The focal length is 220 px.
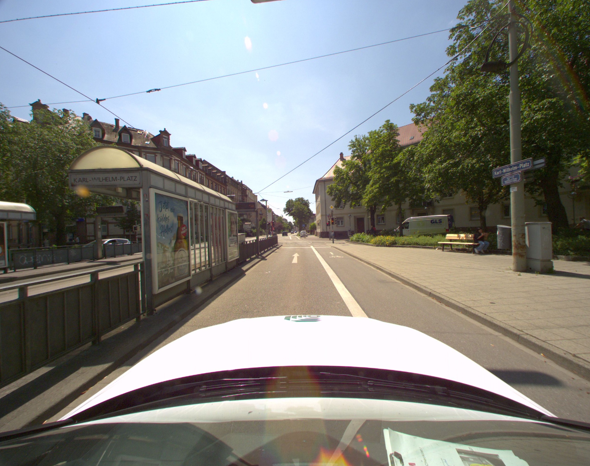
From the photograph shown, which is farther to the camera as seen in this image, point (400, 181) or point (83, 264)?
point (400, 181)

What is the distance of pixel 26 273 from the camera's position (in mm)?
9878

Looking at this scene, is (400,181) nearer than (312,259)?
No

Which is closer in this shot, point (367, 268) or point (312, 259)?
point (367, 268)

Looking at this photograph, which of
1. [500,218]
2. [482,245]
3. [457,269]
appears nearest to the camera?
[457,269]

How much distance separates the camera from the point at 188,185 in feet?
18.9

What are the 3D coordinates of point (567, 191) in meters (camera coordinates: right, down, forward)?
(25.62, -3.88, 20.18)

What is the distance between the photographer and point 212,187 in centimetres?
5766

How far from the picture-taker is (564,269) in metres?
5.90

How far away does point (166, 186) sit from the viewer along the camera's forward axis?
4.49 metres

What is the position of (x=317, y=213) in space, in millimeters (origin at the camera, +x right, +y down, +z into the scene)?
(4883, -3979, 46540)

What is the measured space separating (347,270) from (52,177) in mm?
24439

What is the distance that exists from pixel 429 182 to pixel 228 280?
10.4 metres

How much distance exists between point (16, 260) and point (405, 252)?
1804 cm

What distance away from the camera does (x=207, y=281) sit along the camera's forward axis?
20.7 feet

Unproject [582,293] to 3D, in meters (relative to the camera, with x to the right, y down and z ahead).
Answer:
(5.54, 1.15, 4.15)

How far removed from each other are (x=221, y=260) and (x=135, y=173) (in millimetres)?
4542

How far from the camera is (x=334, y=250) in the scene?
55.4 ft

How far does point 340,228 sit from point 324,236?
3.10 m

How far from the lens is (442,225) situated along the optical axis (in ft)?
65.5

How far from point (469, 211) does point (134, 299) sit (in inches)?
1350

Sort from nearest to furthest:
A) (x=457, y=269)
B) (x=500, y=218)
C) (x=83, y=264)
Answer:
(x=457, y=269) < (x=83, y=264) < (x=500, y=218)

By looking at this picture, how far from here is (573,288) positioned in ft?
14.7
